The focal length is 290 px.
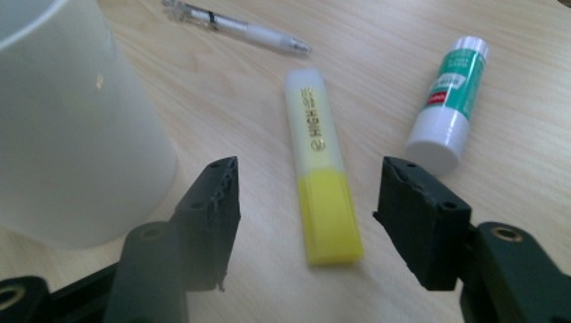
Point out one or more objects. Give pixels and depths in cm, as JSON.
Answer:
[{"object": "yellow highlighter", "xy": [322, 186], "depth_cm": 13.6}, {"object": "cup", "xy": [68, 127], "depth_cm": 9.3}, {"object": "glue stick", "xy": [447, 104], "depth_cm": 14.8}, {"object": "pen", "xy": [240, 26], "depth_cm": 22.6}]

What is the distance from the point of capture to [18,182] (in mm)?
94

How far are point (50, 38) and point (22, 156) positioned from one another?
3.7 centimetres

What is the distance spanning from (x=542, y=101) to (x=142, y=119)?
0.23 meters

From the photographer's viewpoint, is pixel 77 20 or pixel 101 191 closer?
pixel 77 20

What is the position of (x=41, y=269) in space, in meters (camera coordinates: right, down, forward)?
(-0.113, 0.050, 0.134)

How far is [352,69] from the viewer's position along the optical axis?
0.20 m

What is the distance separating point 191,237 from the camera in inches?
2.78

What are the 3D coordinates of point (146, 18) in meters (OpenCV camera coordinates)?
(-0.124, -0.129, 0.259)

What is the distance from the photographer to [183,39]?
236 millimetres

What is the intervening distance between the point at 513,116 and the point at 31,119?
0.754ft

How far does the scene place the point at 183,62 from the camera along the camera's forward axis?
21.9 cm

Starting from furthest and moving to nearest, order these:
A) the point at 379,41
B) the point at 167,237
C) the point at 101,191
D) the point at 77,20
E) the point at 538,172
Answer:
the point at 379,41, the point at 538,172, the point at 101,191, the point at 77,20, the point at 167,237

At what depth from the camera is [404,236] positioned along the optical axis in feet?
0.28

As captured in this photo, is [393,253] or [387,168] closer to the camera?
[387,168]

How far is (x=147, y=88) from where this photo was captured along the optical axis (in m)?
0.20

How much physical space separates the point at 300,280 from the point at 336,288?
0.050ft

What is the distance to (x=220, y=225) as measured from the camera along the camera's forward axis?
79 millimetres
